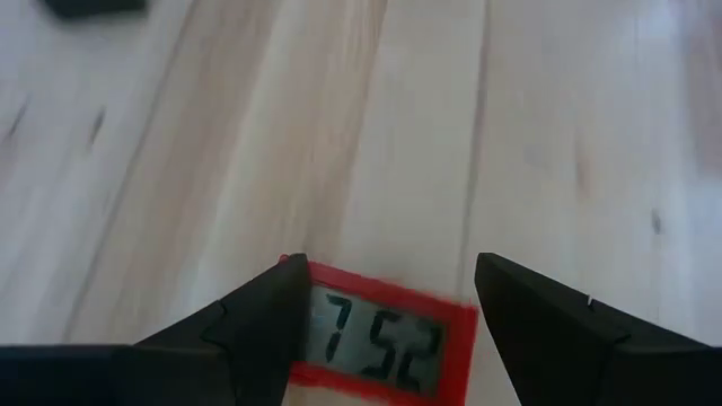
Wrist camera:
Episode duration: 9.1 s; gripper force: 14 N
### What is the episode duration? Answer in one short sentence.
The episode duration is 9.1 s.

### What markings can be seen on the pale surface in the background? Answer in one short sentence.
It has wood-like grain with plank lines and a few small dark knots.

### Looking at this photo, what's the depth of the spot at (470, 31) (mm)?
Its depth is about 155 mm.

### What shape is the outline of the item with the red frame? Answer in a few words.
Rectangular

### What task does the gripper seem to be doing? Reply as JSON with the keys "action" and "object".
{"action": "reaching for or grasping", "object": "small red-framed digital display"}

